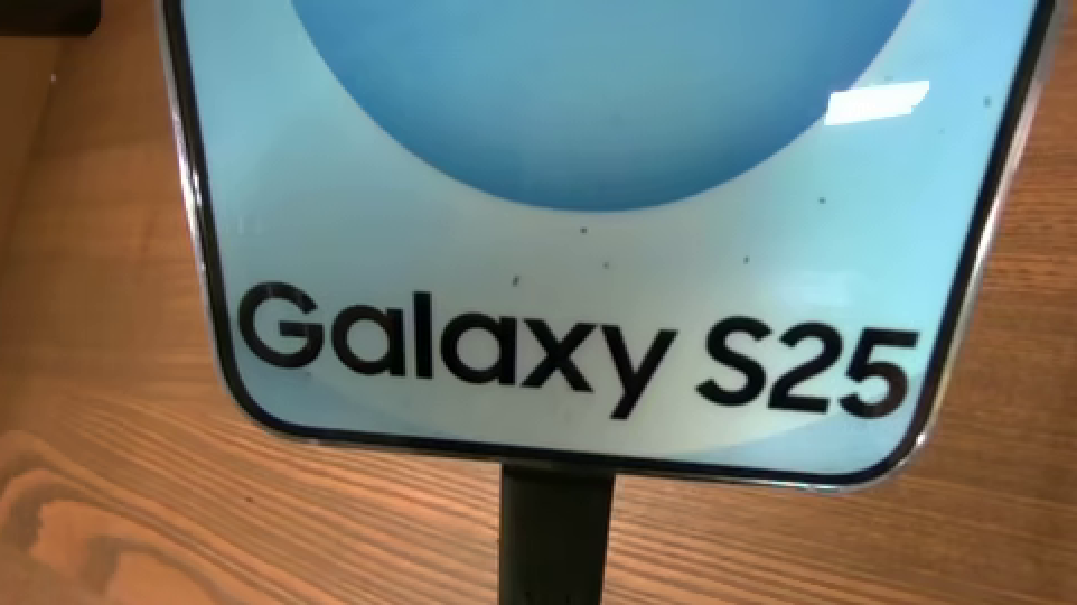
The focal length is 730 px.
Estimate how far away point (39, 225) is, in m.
0.72
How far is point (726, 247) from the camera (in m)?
0.06
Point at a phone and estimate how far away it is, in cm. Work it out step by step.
Location: (589, 225)
Edges: (195, 244), (988, 244)
Span in pixels = 988 - 195 = 793 px
Actual span: about 6.9 cm
Depth = focal length * actual span / span in pixels = 730 * 6.9 / 793 = 6.4 cm
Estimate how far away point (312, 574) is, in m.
0.45
